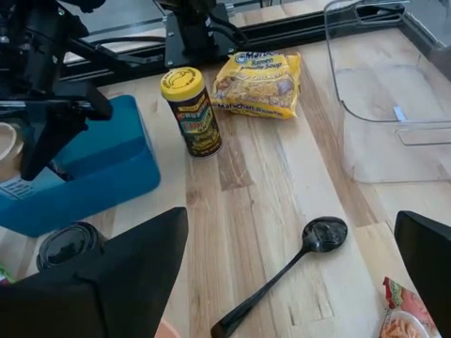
Pick the item nearer the photo's right edge: the lid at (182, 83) or the yellow ramen soup packet at (256, 87)? Format: JSON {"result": "the yellow ramen soup packet"}
After a vertical cut through the gripper's center, which piece, right or left, should I keep to hold on to the lid? Format: JSON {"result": "left"}
